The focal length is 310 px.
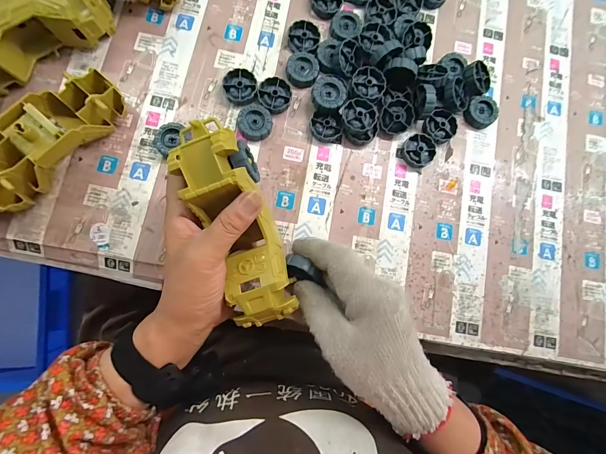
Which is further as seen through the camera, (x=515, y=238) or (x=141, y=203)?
(x=515, y=238)

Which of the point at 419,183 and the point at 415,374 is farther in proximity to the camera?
the point at 419,183

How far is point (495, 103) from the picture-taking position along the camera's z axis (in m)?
0.381

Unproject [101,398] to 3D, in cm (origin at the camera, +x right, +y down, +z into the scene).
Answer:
(-14.7, 12.5, 22.4)

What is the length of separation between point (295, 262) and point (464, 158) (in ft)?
0.863

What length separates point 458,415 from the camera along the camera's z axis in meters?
0.255

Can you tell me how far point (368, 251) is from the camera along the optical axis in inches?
13.84

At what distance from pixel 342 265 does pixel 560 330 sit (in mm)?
303

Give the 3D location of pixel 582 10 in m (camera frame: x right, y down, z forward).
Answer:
(0.390, -0.302, 0.428)

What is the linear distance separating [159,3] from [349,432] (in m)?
0.487

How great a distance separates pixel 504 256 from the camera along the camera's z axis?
14.41 inches

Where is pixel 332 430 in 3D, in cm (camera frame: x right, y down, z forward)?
(2.4, 16.9, 25.5)

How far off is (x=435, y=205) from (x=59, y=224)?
42.3 centimetres

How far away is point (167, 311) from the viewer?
9.17 inches

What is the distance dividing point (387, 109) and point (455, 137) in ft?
0.320

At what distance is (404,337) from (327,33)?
36.2 centimetres

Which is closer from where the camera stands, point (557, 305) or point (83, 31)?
point (83, 31)

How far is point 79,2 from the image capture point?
0.314 metres

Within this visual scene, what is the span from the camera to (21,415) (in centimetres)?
22.8

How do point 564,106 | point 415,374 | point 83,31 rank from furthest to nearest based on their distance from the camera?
point 564,106, point 83,31, point 415,374

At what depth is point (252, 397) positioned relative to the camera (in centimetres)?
28.8

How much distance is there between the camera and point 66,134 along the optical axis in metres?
0.295

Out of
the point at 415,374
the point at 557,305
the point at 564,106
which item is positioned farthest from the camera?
the point at 564,106
